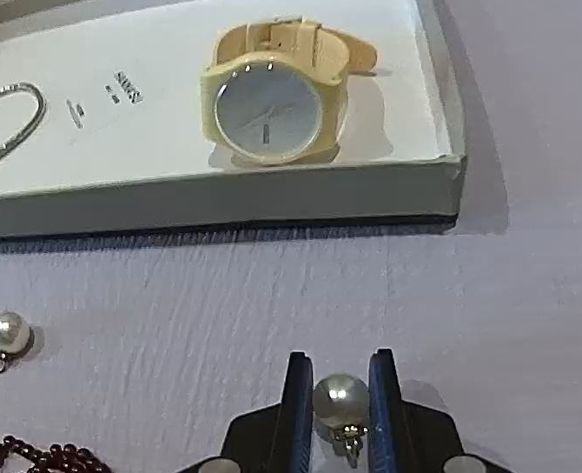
**Question:** What depth would a depth sensor at the camera report for pixel 254,357?
a: 0.045m
b: 0.080m
c: 0.145m
d: 0.025m
**Answer:** c

**Question:** What's the spatial distance between pixel 530,188 and pixel 194,375?
a: 0.018m
b: 0.034m
c: 0.125m
d: 0.065m
**Answer:** c

**Question:** What's the as-the-crow-flies distance from pixel 327,169 to pixel 254,357?
a: 0.125m
b: 0.056m
c: 0.083m
d: 0.186m
**Answer:** b

**Question:** Out of pixel 275,309 and pixel 550,150, which is closer in?
a: pixel 275,309
b: pixel 550,150
**Answer:** a

**Question:** For this image, determine the depth of pixel 194,375.
a: 0.145m
b: 0.290m
**Answer:** a

**Question:** Which is closer to where the photo was taken from, pixel 494,60 or pixel 530,188?
a: pixel 530,188
b: pixel 494,60
**Answer:** a

